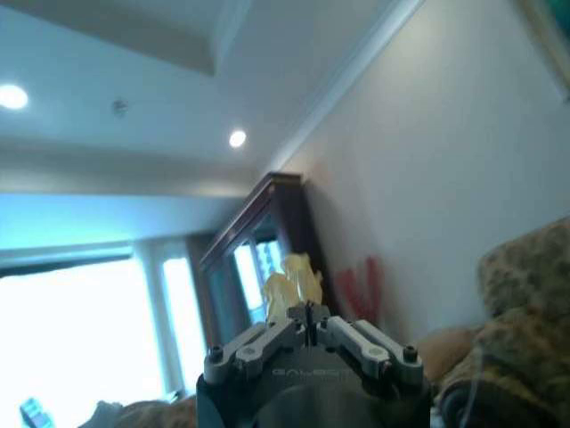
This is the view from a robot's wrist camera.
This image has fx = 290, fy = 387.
Q: How much distance separates the camera from point x=210, y=332? Tell me briefly.
A: From the lens, point x=210, y=332 is about 3.49 meters away.
Q: From where the camera stands, is point x=519, y=146 or point x=88, y=94 closer? Answer in a sentence.
A: Between point x=519, y=146 and point x=88, y=94, the one that comes first in depth is point x=519, y=146.
Q: is point x=236, y=98 more distant from the lens than point x=536, y=372
True or false?
A: true
Q: Judging from the image, how far is point x=210, y=332 from point x=236, y=98? Tell me briefly.
A: The straight-line distance between point x=210, y=332 and point x=236, y=98 is 2.13 meters.
Q: How far apart, point to point, are point x=359, y=42 and point x=536, y=372? Answer in a sentence.
A: The real-world distance between point x=359, y=42 and point x=536, y=372 is approximately 2.01 meters.
Q: Tell me the distance from the camera to point x=359, y=42. Answer in a sentence.
A: From the look of it, point x=359, y=42 is 2.35 meters from the camera.
Q: Can you tell how far point x=127, y=113 is from the camera? Answer in a sentence.
A: From where the picture was taken, point x=127, y=113 is about 2.20 meters away.
